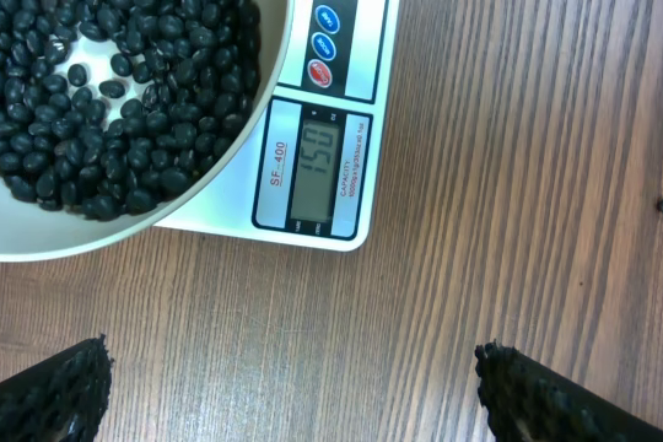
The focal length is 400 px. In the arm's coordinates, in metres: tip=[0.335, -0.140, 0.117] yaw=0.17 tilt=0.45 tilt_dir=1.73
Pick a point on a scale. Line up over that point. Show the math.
Scale: pixel (328, 161)
Spot straight below the gripper: (301, 282)
Error right in the picture ≈ 0.013 m
Error up in the picture ≈ 0.065 m
Picture right, in the arm's axes = (cos(yaw), sin(yaw)) = (cos(0.17), sin(0.17)) = (0.986, 0.169)
Picture up, in the arm's axes = (-sin(yaw), cos(yaw)) = (-0.169, 0.986)
Move = error right · picture right + error up · picture up = 0.013 · (0.986, 0.169) + 0.065 · (-0.169, 0.986) = (0.002, 0.066) m
New position = tip + move = (0.335, -0.140) + (0.002, 0.066) = (0.337, -0.074) m
Distance to move = √(0.002² + 0.066²) = 0.066 m
Lined up to begin with (within 0.02 m)? 0.066 ≥ 0.02, so no
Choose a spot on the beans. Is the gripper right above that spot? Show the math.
Beans: pixel (96, 112)
Spot straight below the gripper: (301, 282)
Error right in the picture ≈ -0.090 m
Error up in the picture ≈ 0.080 m
Picture right, in the arm's axes = (cos(yaw), sin(yaw)) = (cos(0.17), sin(0.17)) = (0.986, 0.169)
Picture up, in the arm's axes = (-sin(yaw), cos(yaw)) = (-0.169, 0.986)
Move = error right · picture right + error up · picture up = -0.090 · (0.986, 0.169) + 0.080 · (-0.169, 0.986) = (-0.102, 0.064) m
New position = tip + move = (0.335, -0.140) + (-0.102, 0.064) = (0.233, -0.076) m
Distance to move = √((-0.102)² + 0.064²) = 0.120 m
Lined up (within 0.02 m)? 0.120 ≥ 0.02, so no
